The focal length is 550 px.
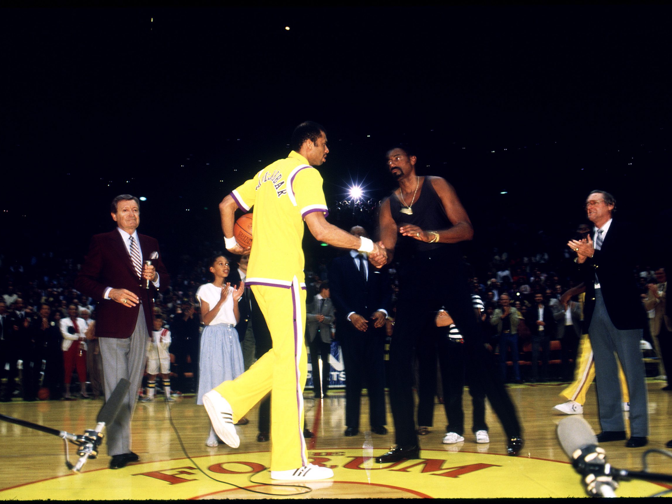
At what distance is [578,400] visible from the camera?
18.3ft

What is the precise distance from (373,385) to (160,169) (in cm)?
1267

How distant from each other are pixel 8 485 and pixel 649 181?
1757cm

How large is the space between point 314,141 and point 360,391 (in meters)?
2.54

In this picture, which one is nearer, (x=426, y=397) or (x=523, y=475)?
(x=523, y=475)

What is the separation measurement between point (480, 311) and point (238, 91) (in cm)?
867

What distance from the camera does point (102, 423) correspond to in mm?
2980

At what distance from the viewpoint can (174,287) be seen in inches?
661

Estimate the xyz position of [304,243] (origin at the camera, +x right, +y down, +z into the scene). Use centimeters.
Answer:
(-122, -32, 2151)

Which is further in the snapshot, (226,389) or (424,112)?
(424,112)

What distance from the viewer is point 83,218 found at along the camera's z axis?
17.6 metres

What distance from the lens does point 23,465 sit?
11.6ft

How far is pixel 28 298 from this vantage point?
44.3ft

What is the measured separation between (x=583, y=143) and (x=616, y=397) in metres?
12.2

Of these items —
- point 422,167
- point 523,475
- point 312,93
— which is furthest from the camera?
point 422,167

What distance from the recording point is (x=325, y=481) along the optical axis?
2.81 m

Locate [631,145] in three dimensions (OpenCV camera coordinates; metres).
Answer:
(7.42, -2.69, 13.75)

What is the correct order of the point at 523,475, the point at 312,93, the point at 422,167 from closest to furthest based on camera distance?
1. the point at 523,475
2. the point at 312,93
3. the point at 422,167

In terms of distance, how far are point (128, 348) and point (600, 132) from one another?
13.0 metres

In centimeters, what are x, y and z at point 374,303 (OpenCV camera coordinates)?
(36, 47, 511)

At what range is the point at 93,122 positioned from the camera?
11836mm

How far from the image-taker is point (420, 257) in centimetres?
352

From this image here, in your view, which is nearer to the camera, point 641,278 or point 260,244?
point 260,244
